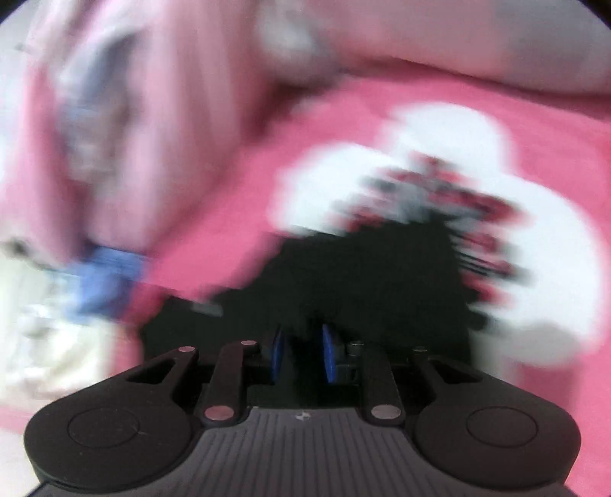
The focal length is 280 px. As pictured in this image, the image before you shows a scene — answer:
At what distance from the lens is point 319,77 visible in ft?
0.83

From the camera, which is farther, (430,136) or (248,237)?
(248,237)

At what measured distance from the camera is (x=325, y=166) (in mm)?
243

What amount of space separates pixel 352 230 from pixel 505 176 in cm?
11.3

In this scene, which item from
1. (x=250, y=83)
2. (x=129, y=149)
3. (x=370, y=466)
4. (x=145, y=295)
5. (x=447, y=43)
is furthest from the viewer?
(x=145, y=295)

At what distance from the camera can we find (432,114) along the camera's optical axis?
19.0 cm

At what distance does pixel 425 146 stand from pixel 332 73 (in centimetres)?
13.7

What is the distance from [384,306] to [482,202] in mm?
92

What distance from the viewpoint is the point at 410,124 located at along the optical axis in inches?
7.92

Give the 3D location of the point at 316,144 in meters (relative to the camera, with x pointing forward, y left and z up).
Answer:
(0.257, -0.013, 0.113)

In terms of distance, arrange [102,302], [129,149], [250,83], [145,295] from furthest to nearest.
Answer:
[145,295] → [102,302] → [129,149] → [250,83]

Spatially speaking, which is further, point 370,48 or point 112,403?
point 370,48

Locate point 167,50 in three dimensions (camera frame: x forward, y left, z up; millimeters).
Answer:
(202, 136, 213)

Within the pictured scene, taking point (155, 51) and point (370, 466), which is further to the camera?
point (155, 51)

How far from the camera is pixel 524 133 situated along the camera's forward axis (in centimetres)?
13.9

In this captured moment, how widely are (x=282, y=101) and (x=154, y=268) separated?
31.4 cm

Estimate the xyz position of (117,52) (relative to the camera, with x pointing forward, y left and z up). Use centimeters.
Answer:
(19.1, 19.8, 22.4)

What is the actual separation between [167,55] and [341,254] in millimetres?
260

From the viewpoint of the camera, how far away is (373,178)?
8.25 inches

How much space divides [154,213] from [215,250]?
0.11 m

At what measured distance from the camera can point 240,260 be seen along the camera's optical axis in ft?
0.91

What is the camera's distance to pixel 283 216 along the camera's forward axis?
10.09 inches

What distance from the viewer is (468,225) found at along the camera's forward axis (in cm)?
15.4
